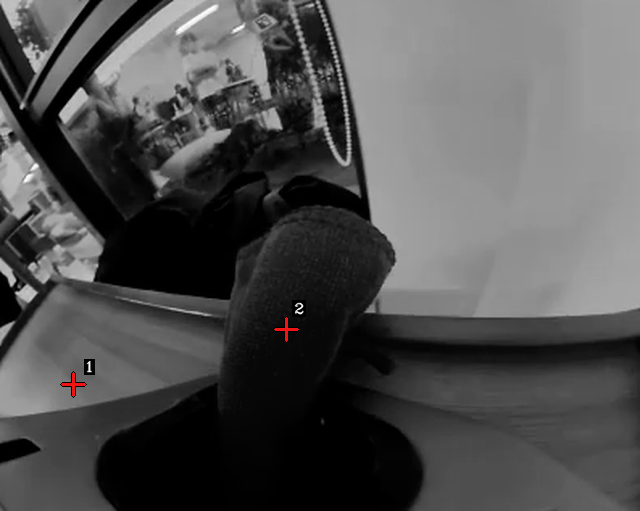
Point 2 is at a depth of 7.4 cm.
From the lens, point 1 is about 11.8 cm away.
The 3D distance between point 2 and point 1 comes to 20.3 cm.
